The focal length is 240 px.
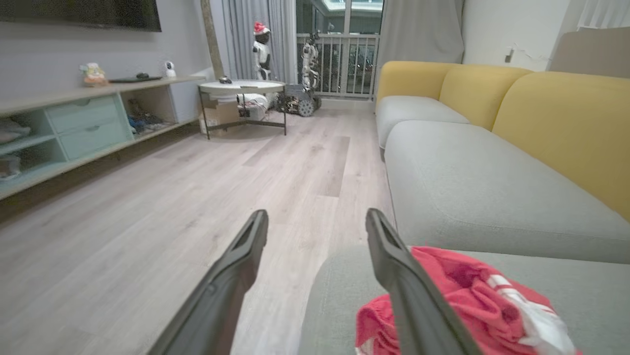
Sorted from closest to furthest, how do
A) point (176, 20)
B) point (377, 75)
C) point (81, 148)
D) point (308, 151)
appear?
point (81, 148) < point (308, 151) < point (176, 20) < point (377, 75)

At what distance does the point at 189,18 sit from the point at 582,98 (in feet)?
10.102

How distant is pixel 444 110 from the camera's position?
5.775 feet

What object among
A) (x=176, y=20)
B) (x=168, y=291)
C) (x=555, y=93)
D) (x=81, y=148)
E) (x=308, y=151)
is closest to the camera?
(x=168, y=291)

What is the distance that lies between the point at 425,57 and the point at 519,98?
2.008m

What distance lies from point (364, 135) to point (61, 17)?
7.528ft

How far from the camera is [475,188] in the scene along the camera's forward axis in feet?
2.358

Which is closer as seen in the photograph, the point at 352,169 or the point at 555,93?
the point at 555,93

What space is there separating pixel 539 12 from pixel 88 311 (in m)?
2.757

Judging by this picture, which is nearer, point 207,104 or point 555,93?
point 555,93

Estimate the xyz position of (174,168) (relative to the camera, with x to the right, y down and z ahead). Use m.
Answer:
(-0.960, -0.062, 1.674)

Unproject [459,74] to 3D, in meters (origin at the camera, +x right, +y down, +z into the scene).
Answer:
(1.203, -0.856, 2.005)

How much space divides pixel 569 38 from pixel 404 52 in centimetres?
191.8

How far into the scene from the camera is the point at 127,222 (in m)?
1.139

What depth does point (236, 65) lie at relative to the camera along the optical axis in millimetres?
3345

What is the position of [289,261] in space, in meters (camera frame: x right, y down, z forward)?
(-0.096, 0.318, 0.930)

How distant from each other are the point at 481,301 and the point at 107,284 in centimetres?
108.6

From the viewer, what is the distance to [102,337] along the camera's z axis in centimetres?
65.9

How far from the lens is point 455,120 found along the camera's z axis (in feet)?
5.027

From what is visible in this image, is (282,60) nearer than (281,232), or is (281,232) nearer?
(281,232)

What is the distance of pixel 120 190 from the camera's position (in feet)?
4.620

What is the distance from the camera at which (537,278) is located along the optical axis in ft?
1.383

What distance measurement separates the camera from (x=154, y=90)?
6.448 feet
